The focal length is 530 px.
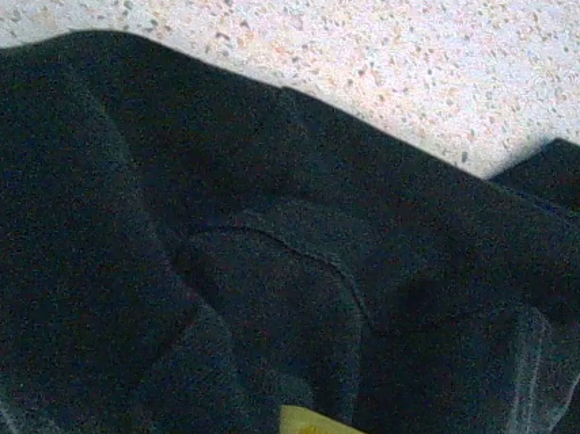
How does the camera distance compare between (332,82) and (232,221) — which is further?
(332,82)

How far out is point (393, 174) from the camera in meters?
0.221

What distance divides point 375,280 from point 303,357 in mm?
46

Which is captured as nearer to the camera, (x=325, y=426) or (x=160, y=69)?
(x=325, y=426)

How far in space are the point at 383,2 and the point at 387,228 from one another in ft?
0.315

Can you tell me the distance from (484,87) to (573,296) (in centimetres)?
10.3

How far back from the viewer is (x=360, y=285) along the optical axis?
0.209 metres

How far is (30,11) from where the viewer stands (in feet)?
0.545

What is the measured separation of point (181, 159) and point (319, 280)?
2.63 inches

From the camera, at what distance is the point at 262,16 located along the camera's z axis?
0.666ft

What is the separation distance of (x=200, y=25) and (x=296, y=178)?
6.5cm

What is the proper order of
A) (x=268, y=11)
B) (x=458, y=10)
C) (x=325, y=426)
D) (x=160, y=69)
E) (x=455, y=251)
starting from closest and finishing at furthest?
(x=325, y=426), (x=160, y=69), (x=268, y=11), (x=455, y=251), (x=458, y=10)

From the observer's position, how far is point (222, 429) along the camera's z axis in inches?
3.07

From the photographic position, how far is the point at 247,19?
20.0 centimetres

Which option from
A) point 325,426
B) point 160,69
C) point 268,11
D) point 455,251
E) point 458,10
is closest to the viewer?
point 325,426

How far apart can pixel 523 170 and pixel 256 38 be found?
146mm

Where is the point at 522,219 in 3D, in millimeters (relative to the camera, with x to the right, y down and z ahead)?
(101, 1, 235)

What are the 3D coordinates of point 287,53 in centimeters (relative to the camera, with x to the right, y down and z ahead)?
(-0.1, -6.3, 20.7)

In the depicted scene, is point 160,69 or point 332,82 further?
point 332,82

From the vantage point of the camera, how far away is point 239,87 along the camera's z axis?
192 mm

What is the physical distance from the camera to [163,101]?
180 mm

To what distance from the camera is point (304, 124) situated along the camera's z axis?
0.206 meters

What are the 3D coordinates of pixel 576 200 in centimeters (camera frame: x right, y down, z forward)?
(14.4, -0.8, 27.1)
